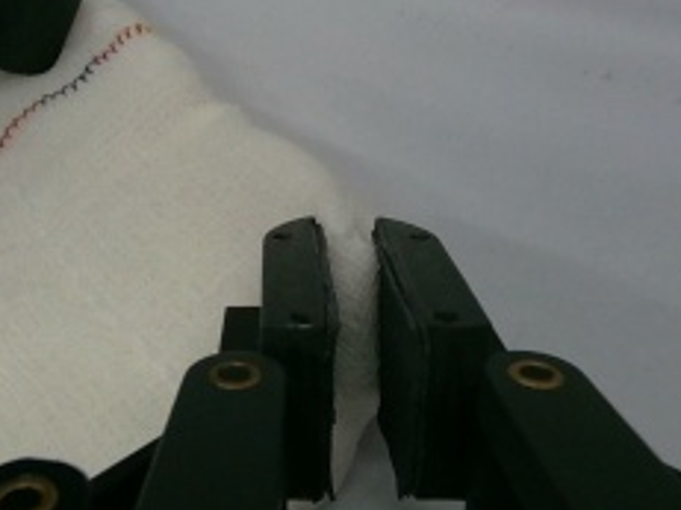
Query: i need the depth for the cloth seen at (19, 305)
Result: I'd say 10.5cm.
